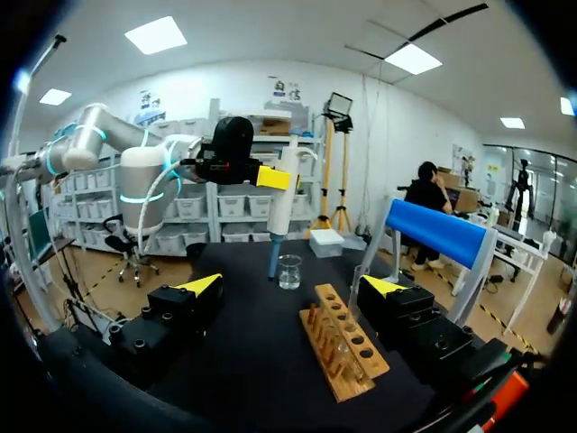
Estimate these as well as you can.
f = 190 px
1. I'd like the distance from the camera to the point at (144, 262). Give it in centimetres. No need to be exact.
175 cm
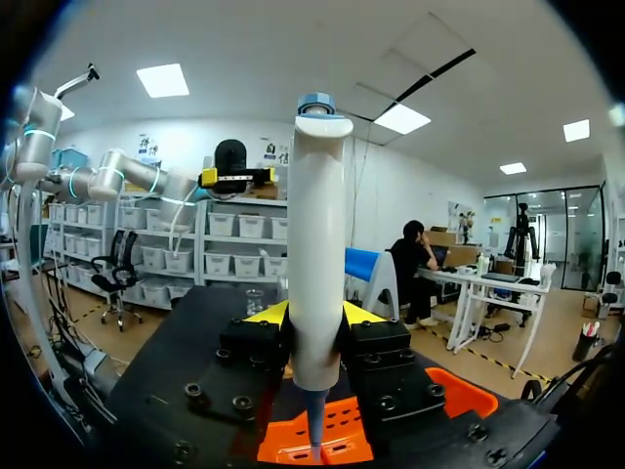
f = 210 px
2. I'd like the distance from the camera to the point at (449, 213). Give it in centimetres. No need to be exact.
383 cm
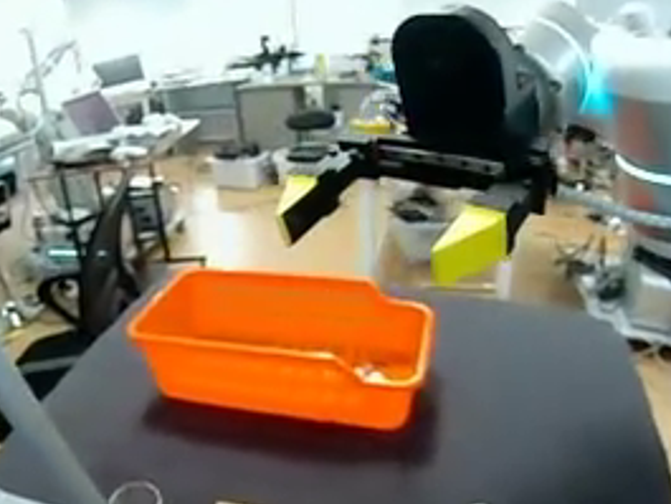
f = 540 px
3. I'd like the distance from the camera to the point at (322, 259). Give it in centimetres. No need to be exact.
274 cm
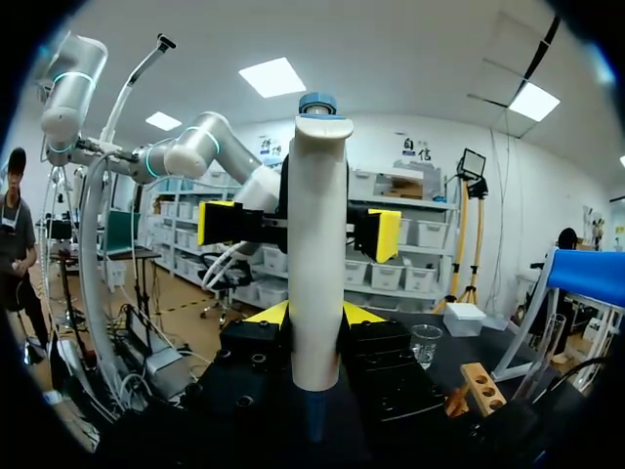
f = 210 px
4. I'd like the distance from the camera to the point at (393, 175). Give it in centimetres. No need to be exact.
185 cm
